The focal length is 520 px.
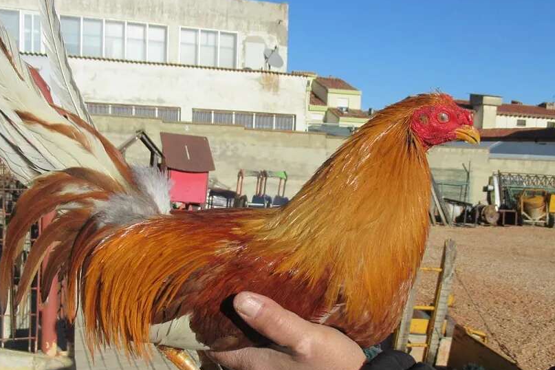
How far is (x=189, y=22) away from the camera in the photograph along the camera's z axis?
73.8ft

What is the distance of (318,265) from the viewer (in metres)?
1.80

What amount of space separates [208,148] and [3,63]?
1008cm

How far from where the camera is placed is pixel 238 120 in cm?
2220

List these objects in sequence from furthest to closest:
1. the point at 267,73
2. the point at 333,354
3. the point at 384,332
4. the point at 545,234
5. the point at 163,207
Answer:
1. the point at 267,73
2. the point at 545,234
3. the point at 163,207
4. the point at 384,332
5. the point at 333,354

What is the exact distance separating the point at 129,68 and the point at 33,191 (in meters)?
19.6

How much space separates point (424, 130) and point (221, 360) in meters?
1.14

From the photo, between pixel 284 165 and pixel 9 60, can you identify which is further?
pixel 284 165

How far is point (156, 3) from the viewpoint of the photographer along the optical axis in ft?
72.2

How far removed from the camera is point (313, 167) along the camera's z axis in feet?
60.6

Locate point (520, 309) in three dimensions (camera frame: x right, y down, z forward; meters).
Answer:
(4.16, 2.13, 9.12)

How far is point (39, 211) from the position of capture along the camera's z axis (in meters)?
2.18

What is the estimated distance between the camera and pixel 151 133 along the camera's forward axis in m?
17.0

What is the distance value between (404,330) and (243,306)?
13.0 ft

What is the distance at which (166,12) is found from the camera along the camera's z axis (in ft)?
72.8

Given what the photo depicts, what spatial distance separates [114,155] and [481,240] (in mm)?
15740

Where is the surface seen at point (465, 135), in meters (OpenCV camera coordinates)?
(0.79, -0.21, 2.25)

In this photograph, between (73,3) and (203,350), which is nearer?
(203,350)

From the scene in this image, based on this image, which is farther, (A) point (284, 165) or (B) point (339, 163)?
(A) point (284, 165)

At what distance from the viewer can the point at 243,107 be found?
22007 mm

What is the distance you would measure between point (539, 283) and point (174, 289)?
10920 millimetres

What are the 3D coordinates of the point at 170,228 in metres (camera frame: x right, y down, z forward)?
(-0.42, 0.17, 2.04)

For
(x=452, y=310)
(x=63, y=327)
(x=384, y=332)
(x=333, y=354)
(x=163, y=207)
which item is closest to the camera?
(x=333, y=354)
